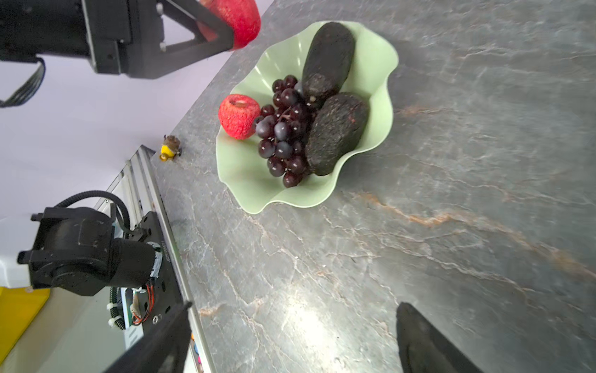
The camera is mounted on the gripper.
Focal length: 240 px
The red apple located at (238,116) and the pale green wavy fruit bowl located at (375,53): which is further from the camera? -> I think the red apple.
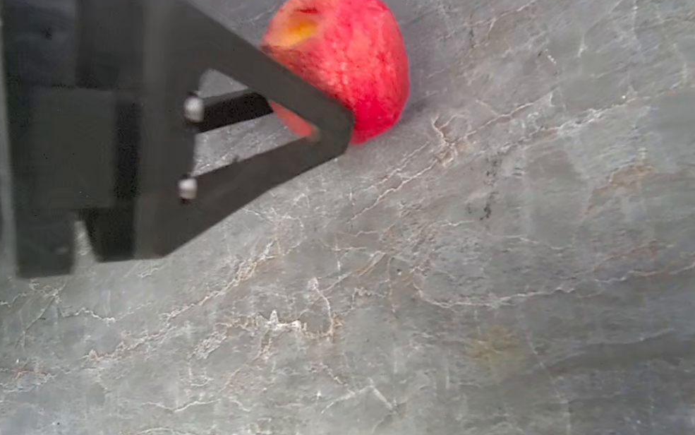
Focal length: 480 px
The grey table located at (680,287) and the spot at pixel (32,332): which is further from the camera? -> I think the spot at pixel (32,332).
